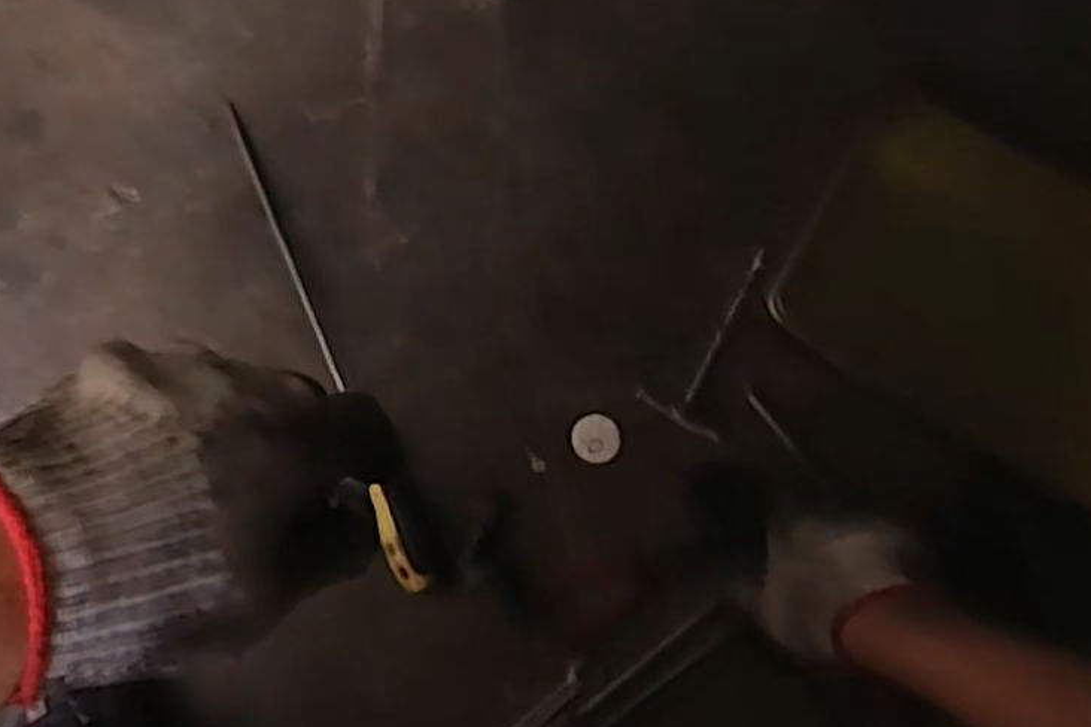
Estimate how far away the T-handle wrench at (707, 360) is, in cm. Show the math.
Edges: (763, 247), (712, 445)
True size across the line of sight ≈ 15.5 cm
Size in the image = √((763 - 712)² + (445 - 247)²) = 204 px
Focal length ≈ 980 px
Distance = focal length · true size / size in the image = 980 · 15.5 / 204 = 74.5 cm
